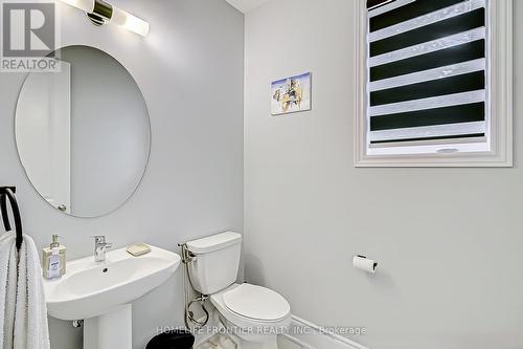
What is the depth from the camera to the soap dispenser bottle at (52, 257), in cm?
108.0
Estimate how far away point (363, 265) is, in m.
1.495
